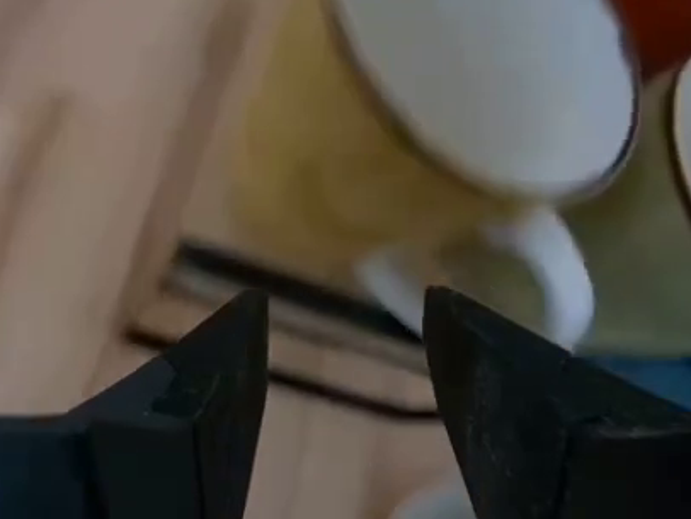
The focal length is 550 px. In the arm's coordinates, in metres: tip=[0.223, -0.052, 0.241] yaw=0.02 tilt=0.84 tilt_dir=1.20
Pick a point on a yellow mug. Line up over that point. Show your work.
Yellow mug: pixel (441, 114)
Spot straight below the gripper: (153, 412)
Offset right in the picture ≈ 0.018 m
Offset up in the picture ≈ 0.044 m
Picture right, in the arm's axes = (cos(yaw), sin(yaw)) = (cos(0.02), sin(0.02)) = (1.000, 0.020)
Picture up, in the arm's axes = (-sin(yaw), cos(yaw)) = (-0.020, 1.000)
Move = offset right × picture right + offset up × picture up = 0.018 × (1.000, 0.020) + 0.044 × (-0.020, 1.000) = (0.017, 0.044) m
Goal = tip + move = (0.223, -0.052) + (0.017, 0.044) = (0.240, -0.008) m
Distance to move = √(0.017² + 0.044²) = 0.047 m
Lined up to begin with (within 0.02 m)? 0.047 ≥ 0.02, so no
